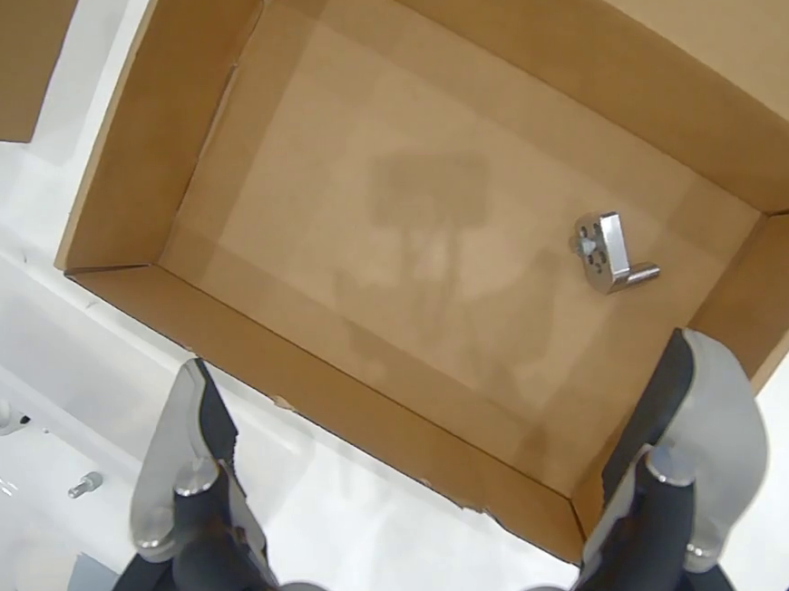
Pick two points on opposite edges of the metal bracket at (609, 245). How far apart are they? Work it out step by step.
Physical size ≈ 4.1 cm
Edges: (595, 217), (629, 286)
Size in pixels = √((629 − 595)² + (286 − 217)²) = 77 px
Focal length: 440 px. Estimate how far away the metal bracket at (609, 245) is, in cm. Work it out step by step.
Distance = focal length × physical size / size in pixels = 440 × 4.1 / 77 = 23.4 cm
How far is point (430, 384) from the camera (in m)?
0.268
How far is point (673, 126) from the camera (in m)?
0.214
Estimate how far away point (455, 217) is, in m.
0.250
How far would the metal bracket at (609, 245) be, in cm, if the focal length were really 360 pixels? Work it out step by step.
Distance = focal length × physical size / size in pixels = 360 × 4.1 / 77 = 19.2 cm
